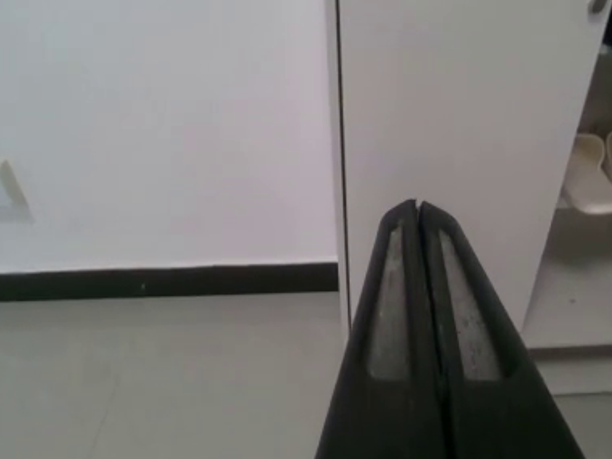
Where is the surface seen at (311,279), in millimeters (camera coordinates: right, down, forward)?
(13, 100, 1067)

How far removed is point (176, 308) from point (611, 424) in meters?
0.83

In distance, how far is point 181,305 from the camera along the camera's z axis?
109.4cm

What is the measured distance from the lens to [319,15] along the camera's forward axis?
74.7cm

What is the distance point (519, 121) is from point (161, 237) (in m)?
0.70

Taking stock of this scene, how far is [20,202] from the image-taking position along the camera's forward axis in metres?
0.99

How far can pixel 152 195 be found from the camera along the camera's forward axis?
0.97 meters

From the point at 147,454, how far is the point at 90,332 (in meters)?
0.30

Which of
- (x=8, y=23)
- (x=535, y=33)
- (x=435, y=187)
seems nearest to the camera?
(x=535, y=33)

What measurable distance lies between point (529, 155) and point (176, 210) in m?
0.64

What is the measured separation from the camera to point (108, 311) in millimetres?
1102

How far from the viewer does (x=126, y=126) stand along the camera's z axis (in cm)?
88.7

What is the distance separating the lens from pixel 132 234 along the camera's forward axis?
102.5cm

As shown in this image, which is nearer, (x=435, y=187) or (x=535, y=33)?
(x=535, y=33)

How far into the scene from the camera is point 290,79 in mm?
821

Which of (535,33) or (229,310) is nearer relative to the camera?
(535,33)

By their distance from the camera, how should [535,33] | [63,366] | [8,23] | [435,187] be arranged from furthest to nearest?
[63,366] > [8,23] > [435,187] > [535,33]

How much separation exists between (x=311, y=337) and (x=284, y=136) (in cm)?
38.0

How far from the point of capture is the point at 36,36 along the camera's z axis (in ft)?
2.65

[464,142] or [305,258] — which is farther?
[305,258]

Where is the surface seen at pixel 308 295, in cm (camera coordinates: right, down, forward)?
(0.7, 13.4, 108.6)

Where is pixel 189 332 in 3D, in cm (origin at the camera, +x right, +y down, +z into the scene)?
(-21.9, 19.7, 104.2)

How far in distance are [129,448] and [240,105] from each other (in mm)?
573
